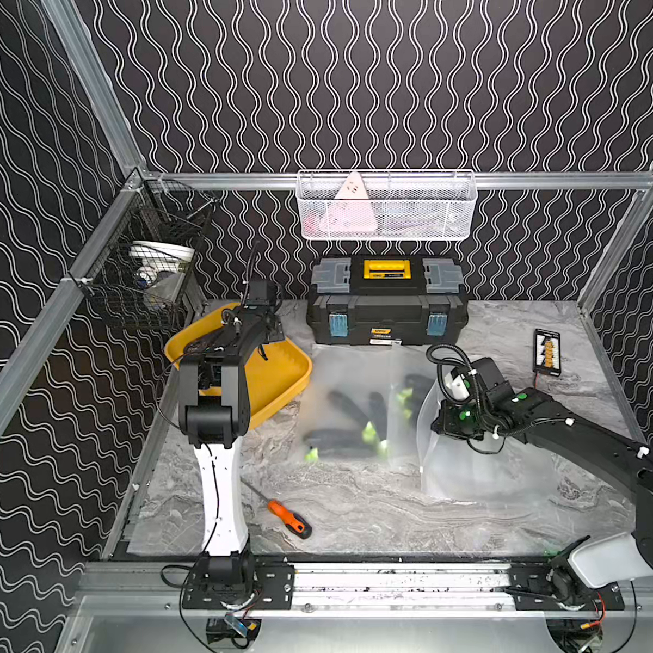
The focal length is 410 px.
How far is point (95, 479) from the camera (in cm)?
81.4
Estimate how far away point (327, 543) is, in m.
0.81
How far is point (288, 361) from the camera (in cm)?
109.4
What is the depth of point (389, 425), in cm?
93.8
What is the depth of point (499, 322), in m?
1.19
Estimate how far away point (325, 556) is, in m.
0.81
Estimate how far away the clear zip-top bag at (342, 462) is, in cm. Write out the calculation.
Edge pixels: (296, 459), (387, 464)
Real size: about 20.3 cm
Apparent size = sqrt((387 - 296)^2 + (464 - 459)^2) = 91 px
Distance from the camera = focal length * real size / apparent size = 410 * 20.3 / 91 = 91.5 cm
